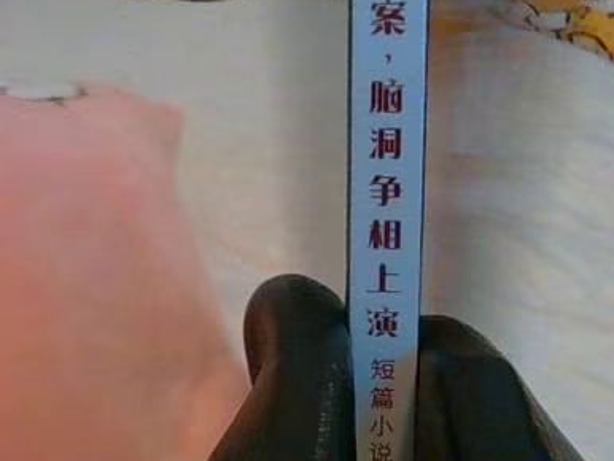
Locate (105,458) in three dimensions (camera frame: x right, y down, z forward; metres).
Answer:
(-0.051, 0.059, 0.163)

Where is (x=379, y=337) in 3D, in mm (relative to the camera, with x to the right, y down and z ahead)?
(9, 14, 83)

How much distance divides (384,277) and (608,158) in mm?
612

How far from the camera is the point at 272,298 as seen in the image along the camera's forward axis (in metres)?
0.094

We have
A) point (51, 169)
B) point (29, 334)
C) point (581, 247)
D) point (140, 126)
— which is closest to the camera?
point (29, 334)

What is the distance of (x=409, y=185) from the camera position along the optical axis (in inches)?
3.05

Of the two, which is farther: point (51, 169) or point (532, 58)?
point (532, 58)

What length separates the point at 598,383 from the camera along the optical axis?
0.353 meters

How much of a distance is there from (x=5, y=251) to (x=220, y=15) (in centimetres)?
83.3

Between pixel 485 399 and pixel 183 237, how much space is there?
215mm

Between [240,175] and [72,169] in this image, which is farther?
[240,175]

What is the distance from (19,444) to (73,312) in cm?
5.0

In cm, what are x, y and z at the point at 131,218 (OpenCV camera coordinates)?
(-6.7, -0.4, 25.2)

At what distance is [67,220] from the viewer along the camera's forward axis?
228mm

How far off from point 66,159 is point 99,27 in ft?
2.317

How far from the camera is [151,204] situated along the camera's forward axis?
0.269m

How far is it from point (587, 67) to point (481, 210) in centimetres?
45.1

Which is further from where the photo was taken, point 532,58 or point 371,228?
point 532,58

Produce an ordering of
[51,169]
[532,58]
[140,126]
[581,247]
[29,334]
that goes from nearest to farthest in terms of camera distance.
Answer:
[29,334] → [51,169] → [140,126] → [581,247] → [532,58]

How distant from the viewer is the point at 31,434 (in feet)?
0.515

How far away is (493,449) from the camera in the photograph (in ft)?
0.207

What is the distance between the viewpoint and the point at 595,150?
634mm

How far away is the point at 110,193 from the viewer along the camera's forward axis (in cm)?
25.7
